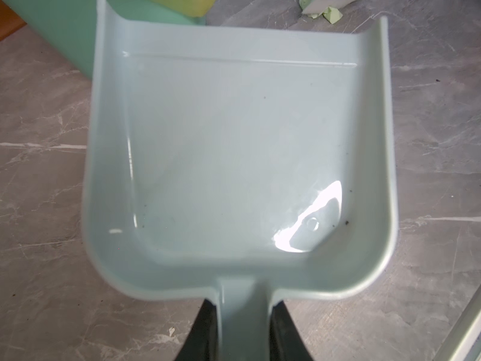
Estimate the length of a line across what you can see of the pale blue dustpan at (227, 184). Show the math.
Physical size ≈ 12.4 cm
Edges: (84, 176), (397, 195)
Size in pixels = √((397 − 84)² + (195 − 176)²) = 314 px
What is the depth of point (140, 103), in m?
0.10
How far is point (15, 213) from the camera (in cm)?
25.7
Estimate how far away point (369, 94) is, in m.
0.09
